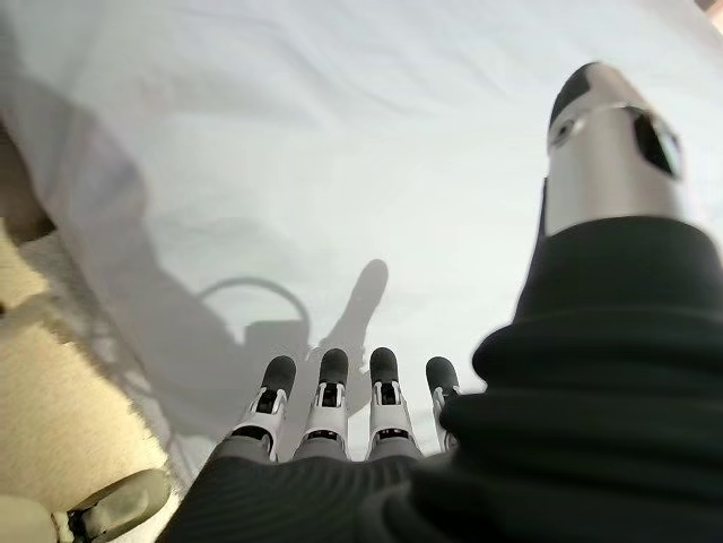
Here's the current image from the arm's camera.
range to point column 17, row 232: 23.6 centimetres.
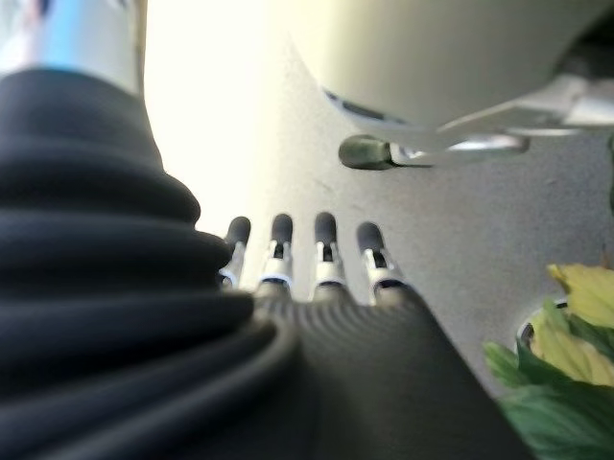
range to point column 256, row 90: 63.9 centimetres.
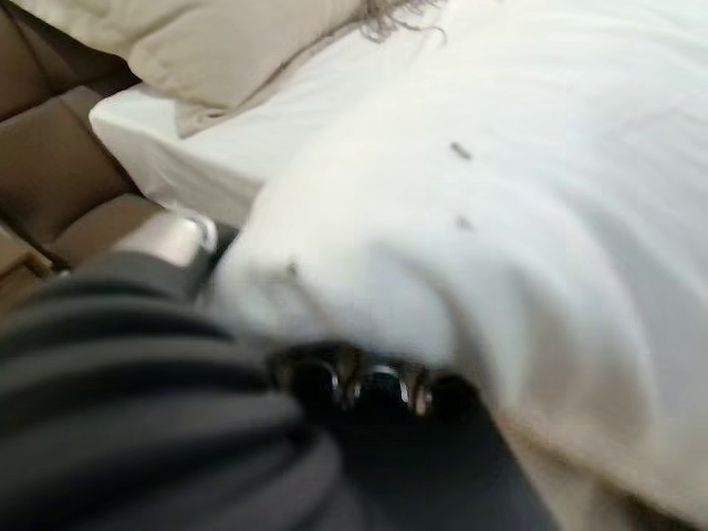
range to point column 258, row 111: 56.9 centimetres.
